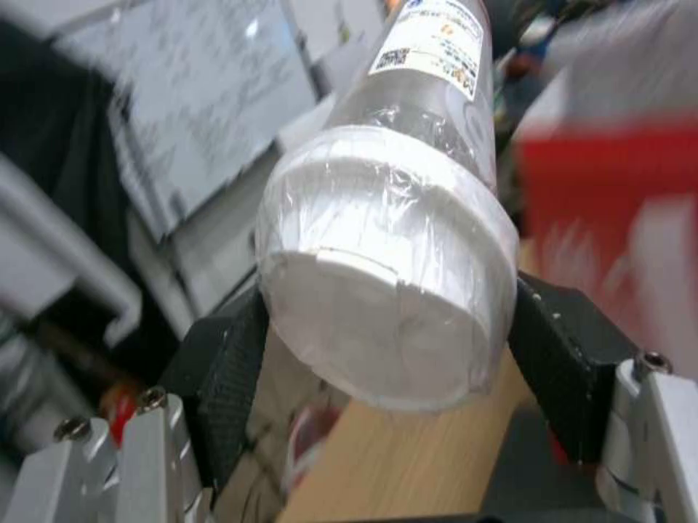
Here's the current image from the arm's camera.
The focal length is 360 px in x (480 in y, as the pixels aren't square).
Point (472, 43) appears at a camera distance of 166 mm.
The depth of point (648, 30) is 353 mm.
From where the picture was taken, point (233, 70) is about 2209 mm away.
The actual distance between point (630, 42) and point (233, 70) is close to 2237 mm.
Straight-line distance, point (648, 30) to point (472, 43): 322 mm.
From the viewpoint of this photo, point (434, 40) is 155 mm away.
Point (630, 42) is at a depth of 358 mm.
